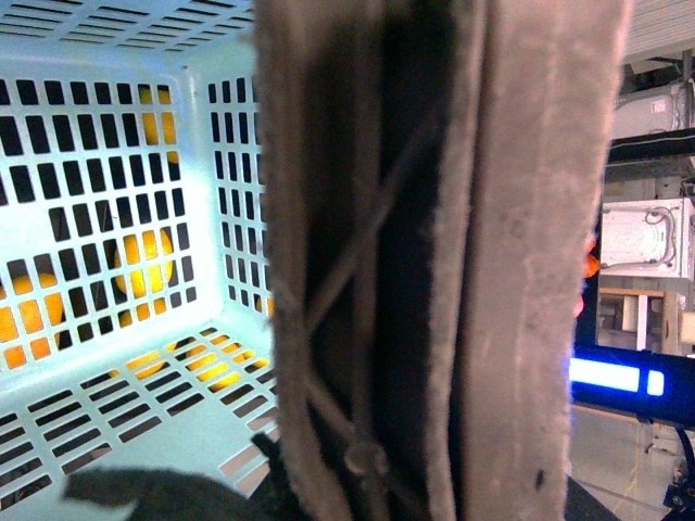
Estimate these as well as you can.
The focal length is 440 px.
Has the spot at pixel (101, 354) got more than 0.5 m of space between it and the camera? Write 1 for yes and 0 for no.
0
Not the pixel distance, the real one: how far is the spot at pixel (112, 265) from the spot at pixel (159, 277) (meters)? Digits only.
0.036
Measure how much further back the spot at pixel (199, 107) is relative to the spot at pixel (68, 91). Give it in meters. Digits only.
0.052
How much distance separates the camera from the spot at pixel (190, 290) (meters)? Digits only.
0.353
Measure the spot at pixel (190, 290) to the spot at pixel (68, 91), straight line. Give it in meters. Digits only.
0.162
